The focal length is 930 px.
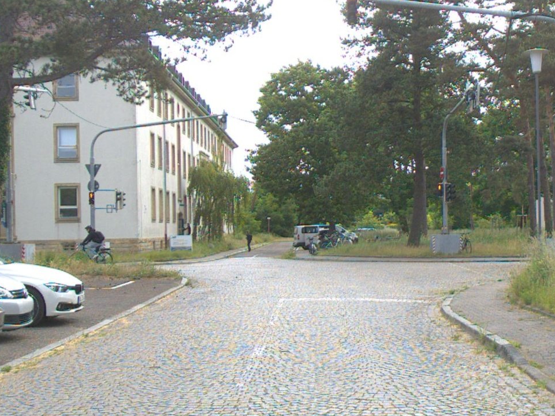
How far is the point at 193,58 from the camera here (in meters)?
28.1

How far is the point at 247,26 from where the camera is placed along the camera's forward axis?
95.6ft

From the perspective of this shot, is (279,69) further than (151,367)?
Yes

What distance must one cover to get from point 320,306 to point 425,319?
2.98 metres

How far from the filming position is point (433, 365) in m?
10.3

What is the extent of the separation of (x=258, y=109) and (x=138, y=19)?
40231 millimetres

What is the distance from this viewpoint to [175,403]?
8402mm

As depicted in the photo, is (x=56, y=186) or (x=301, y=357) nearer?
(x=301, y=357)

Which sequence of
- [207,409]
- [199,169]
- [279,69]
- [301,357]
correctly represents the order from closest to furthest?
[207,409], [301,357], [279,69], [199,169]

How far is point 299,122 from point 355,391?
59.5 m

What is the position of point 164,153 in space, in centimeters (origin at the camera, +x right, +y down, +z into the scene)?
(-796, -369, 6685)

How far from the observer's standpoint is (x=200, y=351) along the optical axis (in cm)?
1199

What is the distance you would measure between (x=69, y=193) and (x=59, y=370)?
1997 inches

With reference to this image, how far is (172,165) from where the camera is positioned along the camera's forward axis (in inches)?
2778

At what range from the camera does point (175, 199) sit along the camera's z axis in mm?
72090

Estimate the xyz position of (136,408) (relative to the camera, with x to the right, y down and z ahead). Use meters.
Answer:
(-1.24, 1.69, 8.34)

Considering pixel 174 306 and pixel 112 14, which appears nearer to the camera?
pixel 174 306

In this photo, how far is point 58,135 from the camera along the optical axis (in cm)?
5756

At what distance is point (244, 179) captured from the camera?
3017 inches

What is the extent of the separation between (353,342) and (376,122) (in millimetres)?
37811

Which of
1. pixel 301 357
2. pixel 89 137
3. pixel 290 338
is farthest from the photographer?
pixel 89 137

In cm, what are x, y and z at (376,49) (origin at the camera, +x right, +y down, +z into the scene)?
(565, -862, 5325)

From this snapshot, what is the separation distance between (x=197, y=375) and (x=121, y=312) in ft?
30.5
